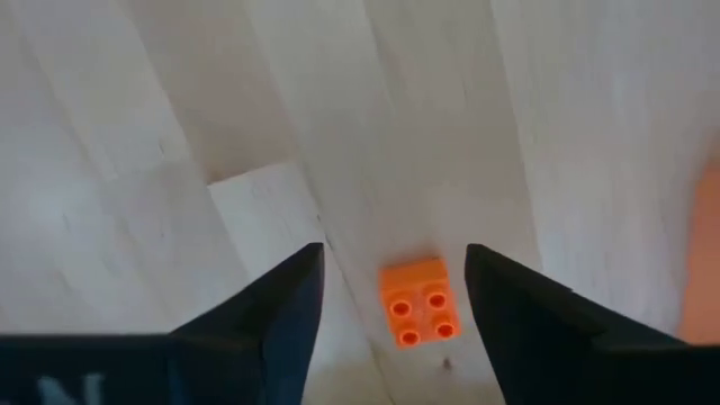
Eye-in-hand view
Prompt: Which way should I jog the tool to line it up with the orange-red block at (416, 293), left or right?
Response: Right.

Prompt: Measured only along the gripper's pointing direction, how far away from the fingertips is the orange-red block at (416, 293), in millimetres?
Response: 50 mm.

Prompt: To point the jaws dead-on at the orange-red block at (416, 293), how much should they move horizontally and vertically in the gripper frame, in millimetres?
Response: Right by 16 mm and down by 46 mm.

